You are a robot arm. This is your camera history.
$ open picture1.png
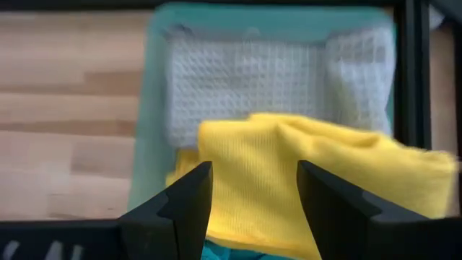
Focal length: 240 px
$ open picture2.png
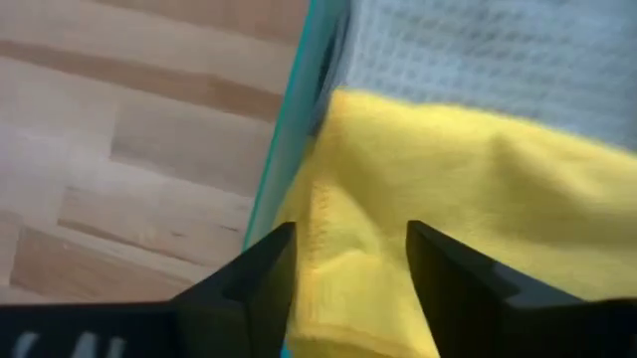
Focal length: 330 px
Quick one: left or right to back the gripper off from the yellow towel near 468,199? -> Left
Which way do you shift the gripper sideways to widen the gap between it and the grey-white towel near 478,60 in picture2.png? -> Left
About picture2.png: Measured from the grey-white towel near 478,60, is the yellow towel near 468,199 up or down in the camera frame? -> Down
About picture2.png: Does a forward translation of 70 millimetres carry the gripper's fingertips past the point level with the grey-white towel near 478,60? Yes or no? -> Yes
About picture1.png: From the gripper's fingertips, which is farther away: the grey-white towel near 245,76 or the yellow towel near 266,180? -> The grey-white towel
